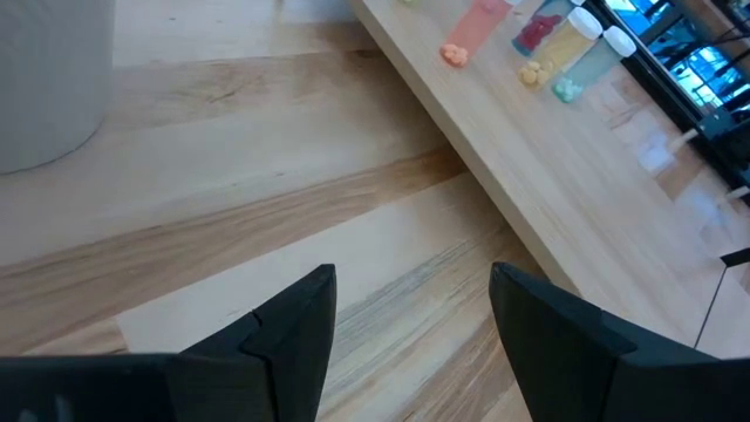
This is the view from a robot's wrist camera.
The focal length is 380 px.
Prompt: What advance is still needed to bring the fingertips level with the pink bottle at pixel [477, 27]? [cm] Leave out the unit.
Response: 19.2

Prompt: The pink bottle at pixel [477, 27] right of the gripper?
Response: Yes

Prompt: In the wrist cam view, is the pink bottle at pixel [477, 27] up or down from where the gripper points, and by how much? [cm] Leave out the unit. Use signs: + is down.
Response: -8.8

